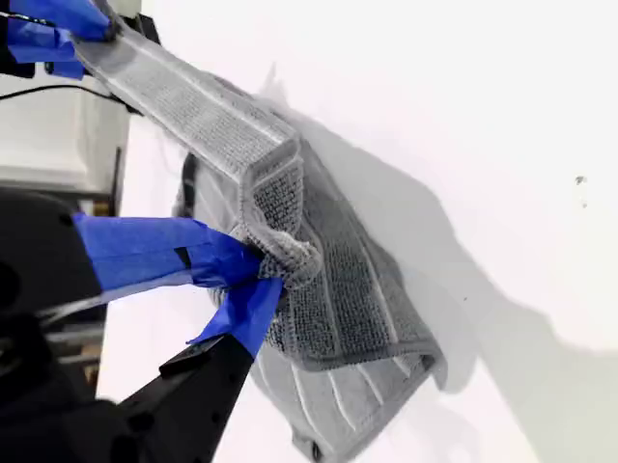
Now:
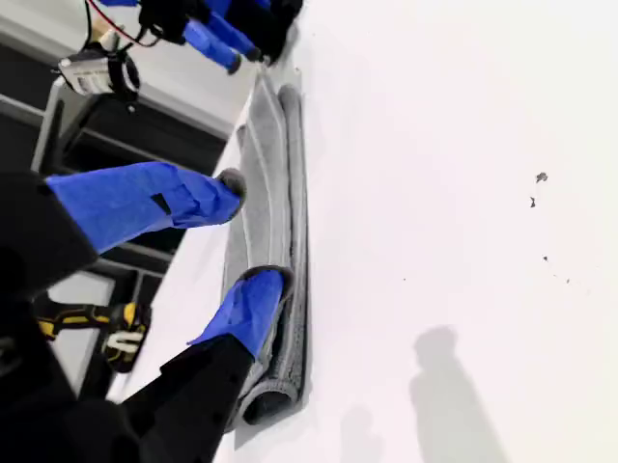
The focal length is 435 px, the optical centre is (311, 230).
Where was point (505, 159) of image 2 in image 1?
[530, 167]
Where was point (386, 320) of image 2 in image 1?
[461, 343]
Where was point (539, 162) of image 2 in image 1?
[572, 165]
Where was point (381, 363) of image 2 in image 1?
[475, 385]
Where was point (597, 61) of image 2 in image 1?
[594, 65]
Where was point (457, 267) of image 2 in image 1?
[523, 277]
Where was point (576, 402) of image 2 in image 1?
out of view
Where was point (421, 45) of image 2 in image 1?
[365, 66]
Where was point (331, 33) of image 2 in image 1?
[227, 61]
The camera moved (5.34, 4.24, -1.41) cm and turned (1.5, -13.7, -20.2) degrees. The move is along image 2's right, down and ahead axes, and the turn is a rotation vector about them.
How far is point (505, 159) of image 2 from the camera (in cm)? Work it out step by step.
Same point in image 1: (530, 167)
Lens distortion: small
Without the rotation = (530, 167) rotated by (-1.5, 13.7, 20.2) degrees = (688, 282)
Parallax in x = 688 − 505 = 183 px
Pixels from centre = 688 − 311 = 377 px
Depth = (focal length × move right − pixels from centre × move ahead) ÷ parallax = (435 × 5.34 − 377 × (-1.41)) ÷ 183 = (2322.9 − (-531.57)) ÷ 183 = 2854.47 ÷ 183 = 15.6 cm
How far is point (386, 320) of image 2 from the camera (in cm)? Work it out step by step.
Same point in image 1: (461, 343)
Lens distortion: small
Without the rotation = (461, 343) rotated by (-1.5, 13.7, 20.2) degrees = (531, 438)
Parallax in x = 531 − 386 = 145 px
Pixels from centre = 531 − 311 = 220 px
Depth = (focal length × move right − pixels from centre × move ahead) ÷ parallax = (435 × 5.34 − 220 × (-1.41)) ÷ 145 = (2322.9 − (-310.2)) ÷ 145 = 2633.1 ÷ 145 = 18.2 cm
